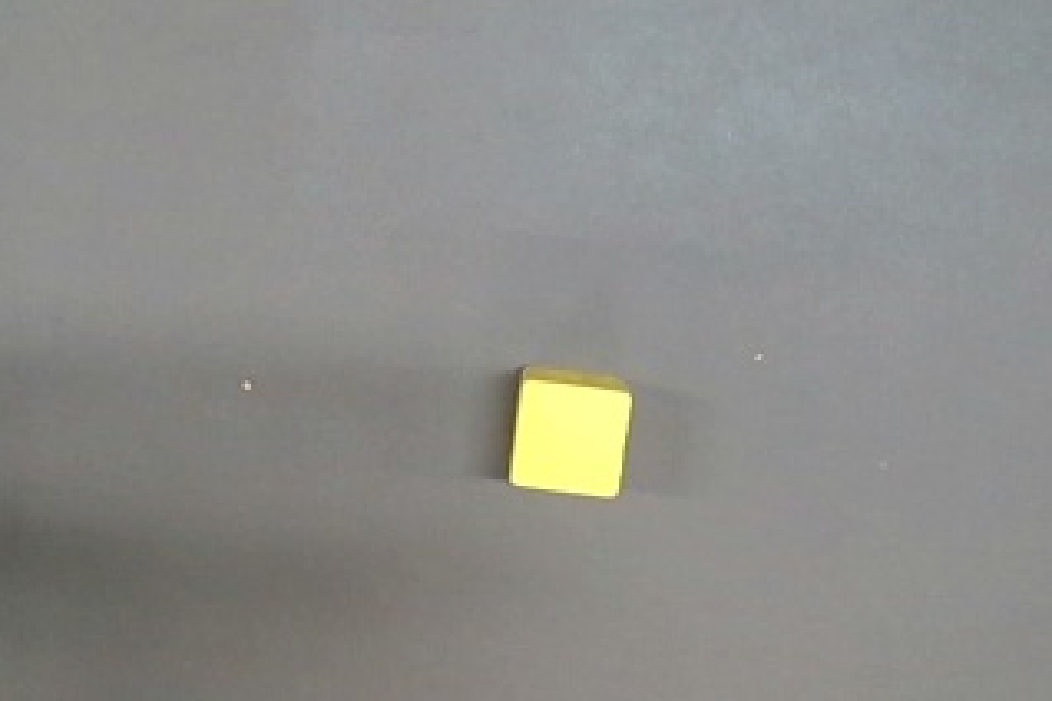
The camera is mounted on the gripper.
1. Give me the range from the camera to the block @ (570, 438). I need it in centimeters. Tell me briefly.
In camera coordinates, the block @ (570, 438) has a depth of 56.8 centimeters.
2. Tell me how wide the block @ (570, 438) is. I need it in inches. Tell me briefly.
The estimated width of the block @ (570, 438) is 2.0 inches.
